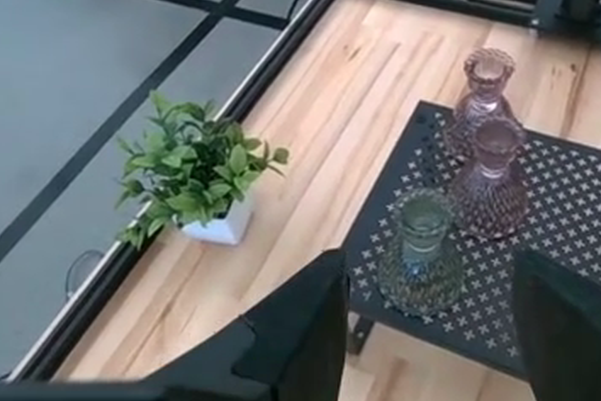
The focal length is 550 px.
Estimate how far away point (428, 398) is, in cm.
50.2
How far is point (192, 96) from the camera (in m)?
1.964
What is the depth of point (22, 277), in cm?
157.3
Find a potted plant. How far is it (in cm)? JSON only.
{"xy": [196, 165], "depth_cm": 51.5}
